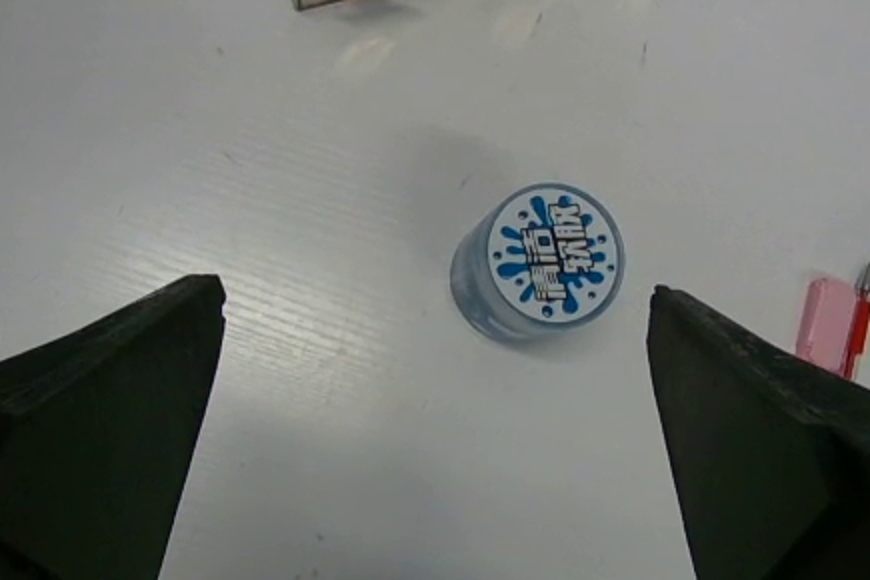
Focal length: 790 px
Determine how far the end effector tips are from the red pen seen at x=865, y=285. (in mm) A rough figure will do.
373mm.
